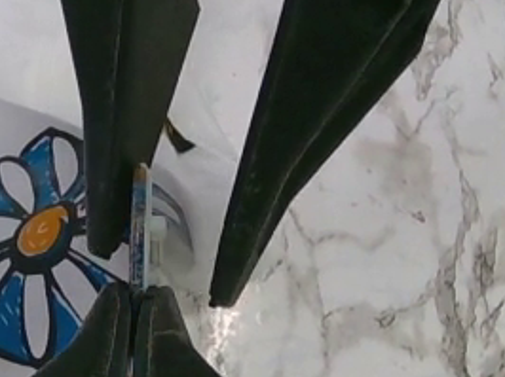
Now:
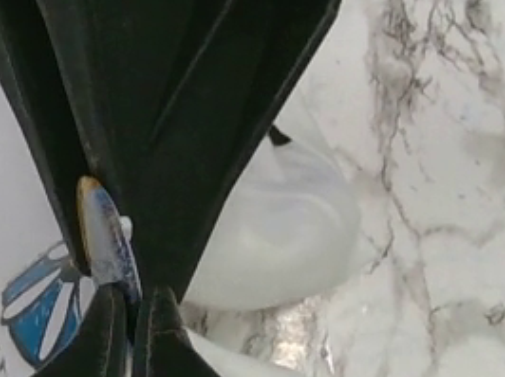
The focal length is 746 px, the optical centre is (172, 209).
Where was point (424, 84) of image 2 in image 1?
hidden
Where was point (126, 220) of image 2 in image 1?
moved
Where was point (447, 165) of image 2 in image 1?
[339, 174]
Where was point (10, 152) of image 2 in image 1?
out of view
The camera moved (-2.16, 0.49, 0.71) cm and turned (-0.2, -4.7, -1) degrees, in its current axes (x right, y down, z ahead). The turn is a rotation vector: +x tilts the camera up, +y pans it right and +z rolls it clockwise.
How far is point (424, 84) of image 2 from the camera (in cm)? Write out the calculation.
In image 1: hidden, so can't triangulate
Depth ≈ 43.0 cm
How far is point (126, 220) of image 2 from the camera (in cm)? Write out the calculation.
In image 1: it moved, so can't triangulate
Depth ≈ 15.7 cm
